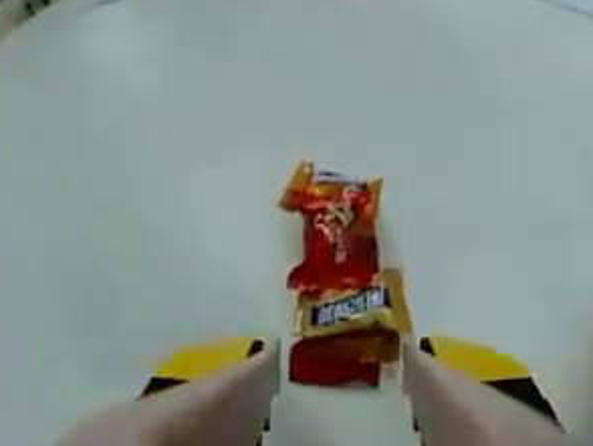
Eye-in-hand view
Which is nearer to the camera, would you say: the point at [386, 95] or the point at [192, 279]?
It looks like the point at [192, 279] is nearer.
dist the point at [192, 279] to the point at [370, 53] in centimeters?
Approximately 28.1 centimetres.
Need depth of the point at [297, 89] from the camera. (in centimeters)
About 39.3 centimetres from the camera.
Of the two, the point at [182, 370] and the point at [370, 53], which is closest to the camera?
Pretty sure it's the point at [182, 370].
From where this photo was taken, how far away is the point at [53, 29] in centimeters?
71.1 centimetres.
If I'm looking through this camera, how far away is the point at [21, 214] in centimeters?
38.6 centimetres, roughly.
